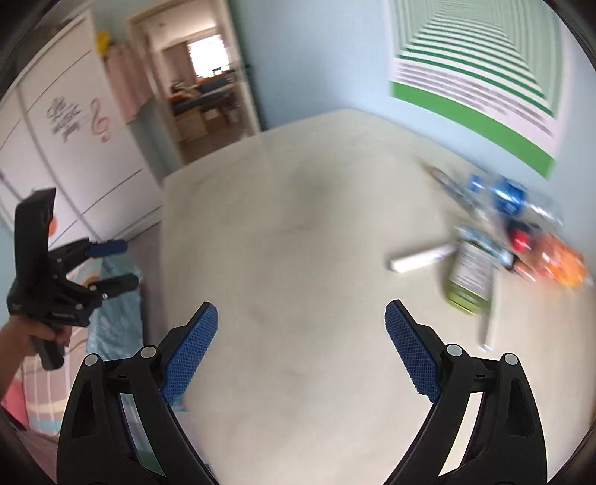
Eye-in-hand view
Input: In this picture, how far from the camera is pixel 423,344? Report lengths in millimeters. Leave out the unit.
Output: 73
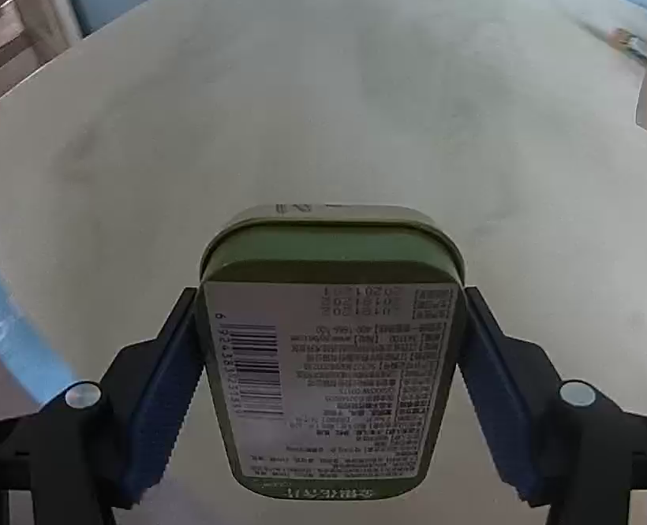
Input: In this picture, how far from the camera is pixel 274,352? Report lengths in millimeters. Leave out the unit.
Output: 100
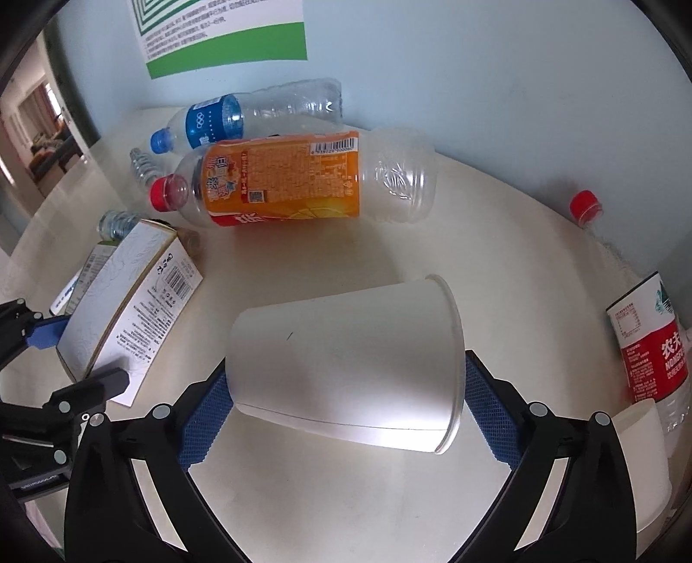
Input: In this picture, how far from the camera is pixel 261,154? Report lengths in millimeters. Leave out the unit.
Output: 139
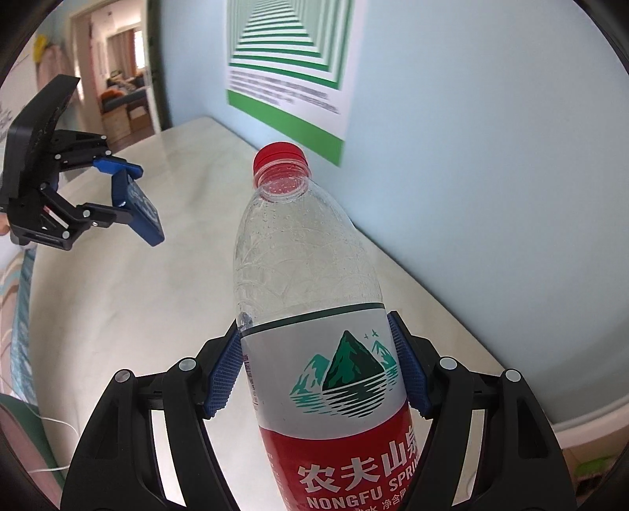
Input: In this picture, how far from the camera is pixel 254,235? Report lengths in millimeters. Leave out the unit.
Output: 107
